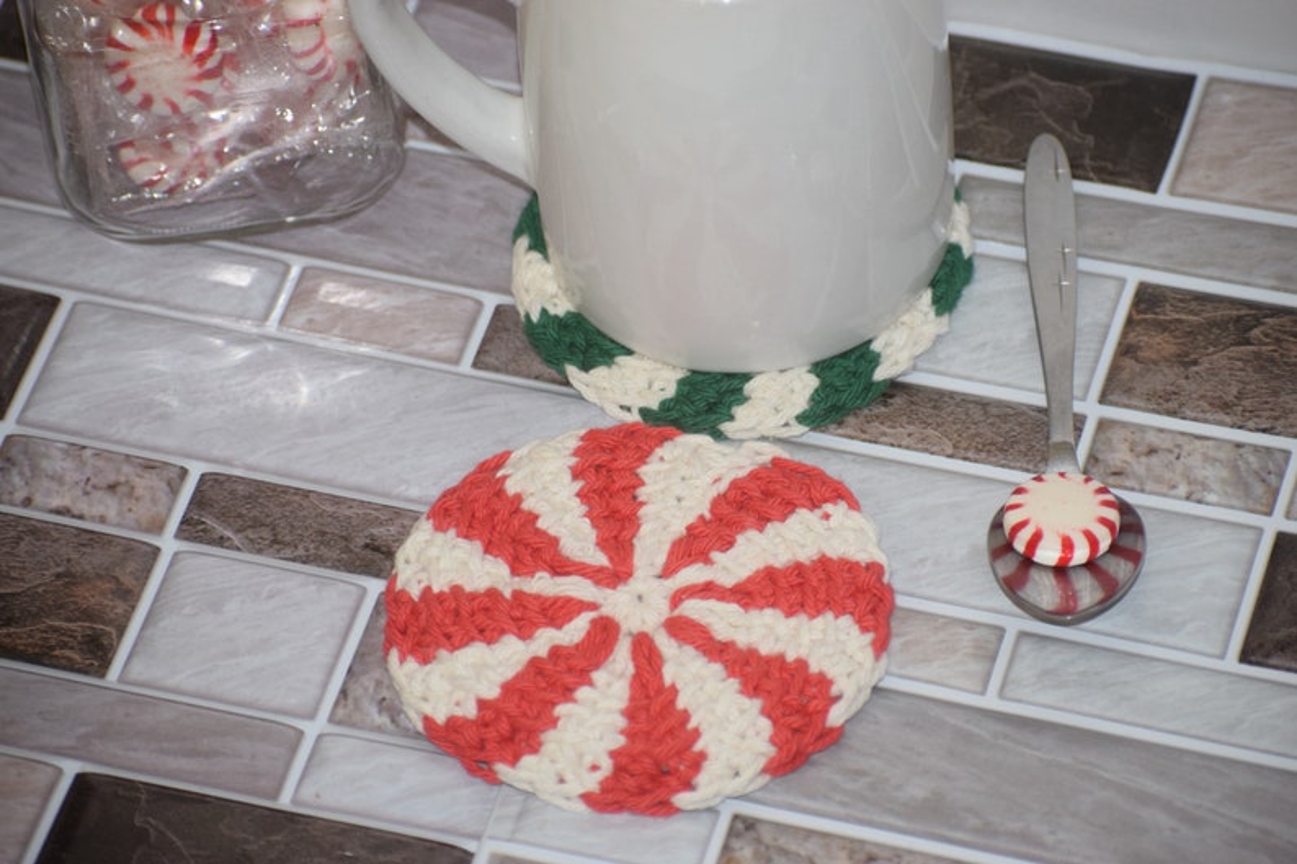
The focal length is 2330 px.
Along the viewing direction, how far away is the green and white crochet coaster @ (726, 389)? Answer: 508 millimeters
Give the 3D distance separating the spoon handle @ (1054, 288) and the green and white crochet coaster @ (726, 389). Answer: 77 millimeters
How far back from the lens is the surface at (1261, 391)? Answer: 511 millimeters
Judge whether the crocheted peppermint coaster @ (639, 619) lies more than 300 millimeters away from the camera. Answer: yes
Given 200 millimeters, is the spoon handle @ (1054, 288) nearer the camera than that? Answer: no
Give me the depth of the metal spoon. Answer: 498 millimeters
